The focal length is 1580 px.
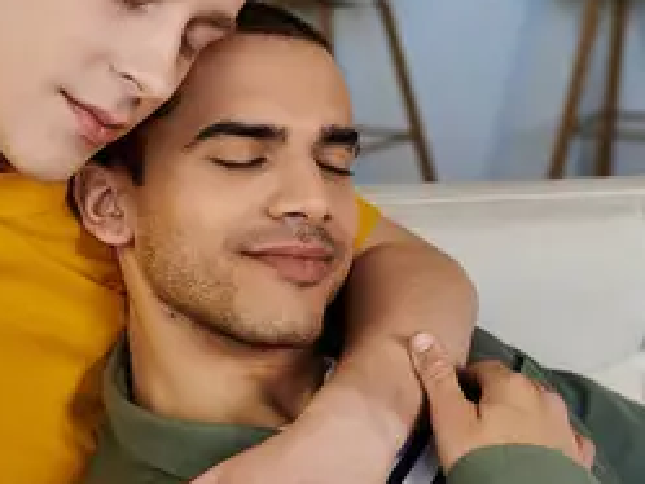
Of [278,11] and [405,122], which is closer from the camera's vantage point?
[278,11]

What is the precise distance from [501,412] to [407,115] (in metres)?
3.72

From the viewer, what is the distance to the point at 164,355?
1.22 metres

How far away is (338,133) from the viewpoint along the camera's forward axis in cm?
124

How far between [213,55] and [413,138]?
3565mm

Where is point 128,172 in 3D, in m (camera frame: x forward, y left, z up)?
(1.24, 0.15, 0.06)

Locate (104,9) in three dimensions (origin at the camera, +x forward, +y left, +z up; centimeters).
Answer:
(105, 15, 16)

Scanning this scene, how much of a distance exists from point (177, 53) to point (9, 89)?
120 mm

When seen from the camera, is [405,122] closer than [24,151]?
No

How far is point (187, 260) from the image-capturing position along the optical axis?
1.19 metres

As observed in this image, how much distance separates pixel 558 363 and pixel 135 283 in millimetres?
587

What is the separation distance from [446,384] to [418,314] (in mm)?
86

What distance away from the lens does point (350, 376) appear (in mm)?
1157

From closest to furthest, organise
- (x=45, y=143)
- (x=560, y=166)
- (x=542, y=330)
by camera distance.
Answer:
(x=45, y=143) < (x=542, y=330) < (x=560, y=166)

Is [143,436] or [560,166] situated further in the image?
[560,166]

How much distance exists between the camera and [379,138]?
4.86m

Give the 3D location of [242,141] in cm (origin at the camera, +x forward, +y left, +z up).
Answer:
(120, 6, 8)

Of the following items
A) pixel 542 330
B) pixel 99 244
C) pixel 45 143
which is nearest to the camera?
pixel 45 143

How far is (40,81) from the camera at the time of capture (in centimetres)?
107

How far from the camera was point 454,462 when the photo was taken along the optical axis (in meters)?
1.11

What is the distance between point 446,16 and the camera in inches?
190

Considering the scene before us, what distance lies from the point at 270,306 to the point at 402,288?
158mm

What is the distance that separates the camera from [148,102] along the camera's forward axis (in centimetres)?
109
